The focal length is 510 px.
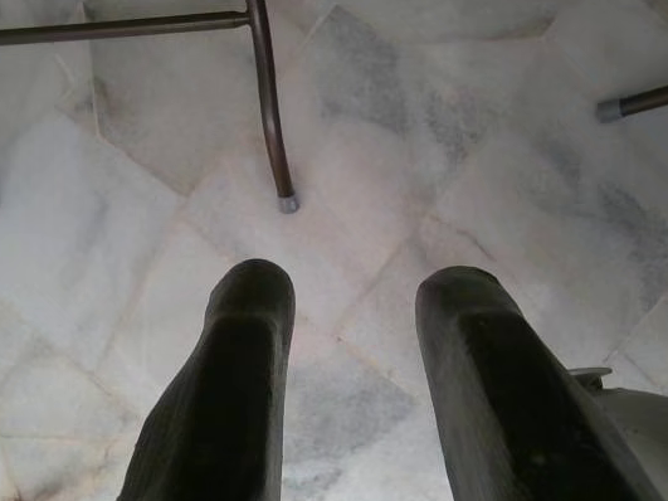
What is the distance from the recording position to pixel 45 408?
0.732 meters

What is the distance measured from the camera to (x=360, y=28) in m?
0.721

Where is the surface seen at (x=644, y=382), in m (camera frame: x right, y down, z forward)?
(0.391, 0.166, 0.655)

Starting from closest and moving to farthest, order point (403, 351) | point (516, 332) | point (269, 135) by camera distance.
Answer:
point (516, 332), point (269, 135), point (403, 351)

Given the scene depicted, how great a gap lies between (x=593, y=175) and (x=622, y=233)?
0.272ft

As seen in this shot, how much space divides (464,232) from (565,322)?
17.3cm

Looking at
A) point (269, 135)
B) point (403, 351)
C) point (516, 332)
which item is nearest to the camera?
point (516, 332)

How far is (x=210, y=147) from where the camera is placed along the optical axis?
2.384 feet

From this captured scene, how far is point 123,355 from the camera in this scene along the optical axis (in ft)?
2.365

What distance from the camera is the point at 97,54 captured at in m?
0.762

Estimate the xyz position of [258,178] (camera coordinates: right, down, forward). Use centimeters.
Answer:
(-10.6, -10.0, 71.5)

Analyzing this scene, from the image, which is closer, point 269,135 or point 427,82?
point 269,135

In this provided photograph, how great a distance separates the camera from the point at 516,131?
2.274 feet

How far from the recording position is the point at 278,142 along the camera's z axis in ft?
2.066

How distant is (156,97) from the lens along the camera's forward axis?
0.743 m

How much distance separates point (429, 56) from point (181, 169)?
378 millimetres

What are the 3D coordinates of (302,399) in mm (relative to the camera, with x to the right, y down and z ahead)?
(-44, 202, 692)

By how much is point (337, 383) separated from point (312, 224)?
0.711ft

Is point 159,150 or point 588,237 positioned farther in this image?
point 159,150

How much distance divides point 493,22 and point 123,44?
528 millimetres

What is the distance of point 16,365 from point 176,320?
10.27 inches

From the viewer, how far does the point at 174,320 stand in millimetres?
715
